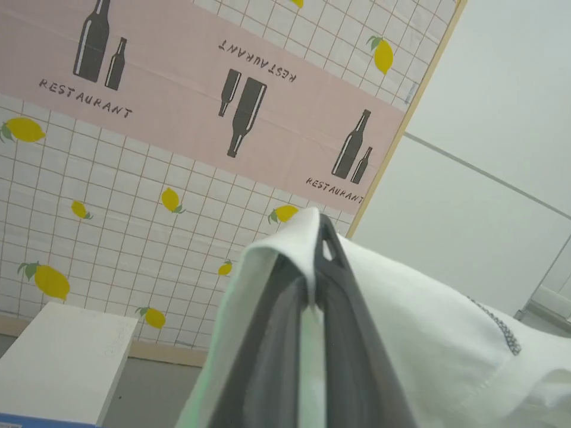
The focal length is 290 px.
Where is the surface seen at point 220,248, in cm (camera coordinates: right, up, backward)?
(-16.9, -9.0, -77.9)

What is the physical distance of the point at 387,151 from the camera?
0.77 meters

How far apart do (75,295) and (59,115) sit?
1.462ft

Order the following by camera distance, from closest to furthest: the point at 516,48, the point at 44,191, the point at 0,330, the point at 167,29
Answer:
the point at 167,29 < the point at 44,191 < the point at 0,330 < the point at 516,48

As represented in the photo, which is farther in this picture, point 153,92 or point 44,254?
point 44,254

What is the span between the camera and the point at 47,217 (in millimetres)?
672

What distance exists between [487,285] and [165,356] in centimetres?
131.0

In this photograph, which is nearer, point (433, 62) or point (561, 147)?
point (433, 62)

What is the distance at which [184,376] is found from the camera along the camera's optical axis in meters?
0.89

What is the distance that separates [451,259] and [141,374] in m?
1.16

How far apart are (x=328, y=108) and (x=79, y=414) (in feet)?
2.67

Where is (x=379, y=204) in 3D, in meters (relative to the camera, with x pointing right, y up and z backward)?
(0.326, 0.034, -0.997)

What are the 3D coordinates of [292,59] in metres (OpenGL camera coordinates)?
(0.015, 0.348, -0.638)

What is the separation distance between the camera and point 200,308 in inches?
33.03

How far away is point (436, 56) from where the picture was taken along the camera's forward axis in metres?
0.69

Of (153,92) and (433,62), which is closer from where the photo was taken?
(153,92)

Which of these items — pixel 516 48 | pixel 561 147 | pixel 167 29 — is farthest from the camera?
pixel 561 147

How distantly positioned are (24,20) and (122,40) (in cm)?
17.5

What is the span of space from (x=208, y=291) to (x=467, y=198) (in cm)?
96.7

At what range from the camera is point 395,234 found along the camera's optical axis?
1.06 metres

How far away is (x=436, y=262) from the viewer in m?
1.14

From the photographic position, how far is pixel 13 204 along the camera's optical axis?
0.65m

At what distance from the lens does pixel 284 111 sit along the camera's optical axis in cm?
67.7
